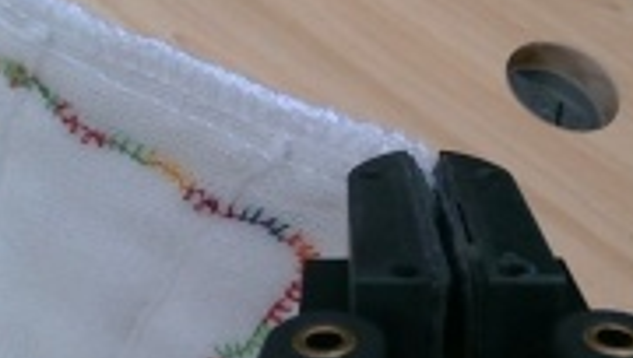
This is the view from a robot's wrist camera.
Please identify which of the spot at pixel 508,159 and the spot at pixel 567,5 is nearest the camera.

the spot at pixel 508,159

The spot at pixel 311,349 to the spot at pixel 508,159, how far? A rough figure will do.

23cm

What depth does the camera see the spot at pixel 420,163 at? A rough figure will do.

11cm

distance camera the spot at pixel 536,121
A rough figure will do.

30cm

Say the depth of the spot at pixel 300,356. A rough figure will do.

7cm

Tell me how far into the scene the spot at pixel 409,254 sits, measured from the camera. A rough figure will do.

8cm

